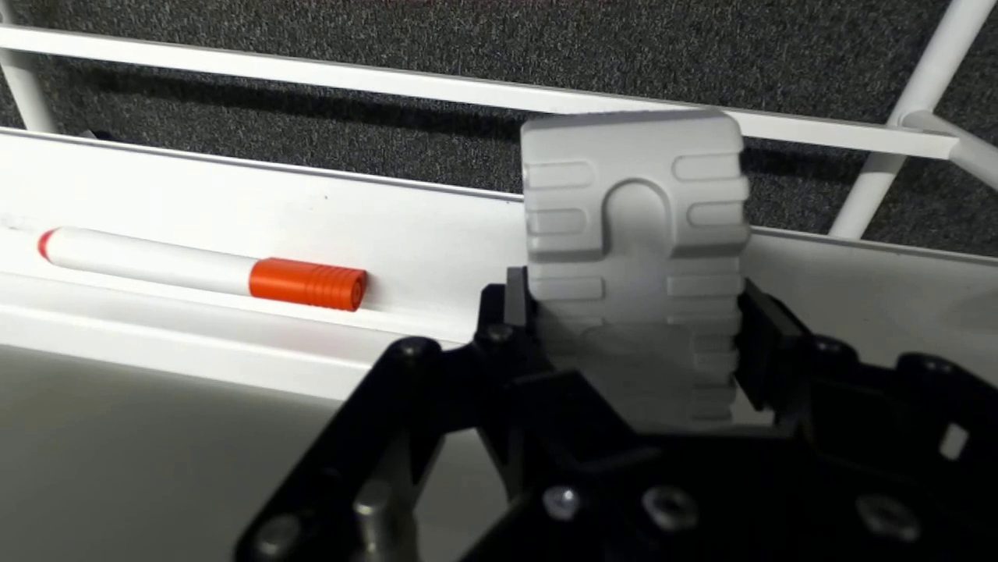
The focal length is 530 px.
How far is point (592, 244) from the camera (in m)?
0.144
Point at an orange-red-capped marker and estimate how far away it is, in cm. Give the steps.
Location: (78, 248)
Edges: (38, 244), (364, 291)
Size in the image = sqrt((364 - 38)^2 + (291 - 244)^2) = 329 px
Real size ≈ 13.7 cm
Depth = focal length * real size / size in the image = 530 * 13.7 / 329 = 22.1 cm
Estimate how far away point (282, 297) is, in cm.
21.3
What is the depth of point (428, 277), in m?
0.219
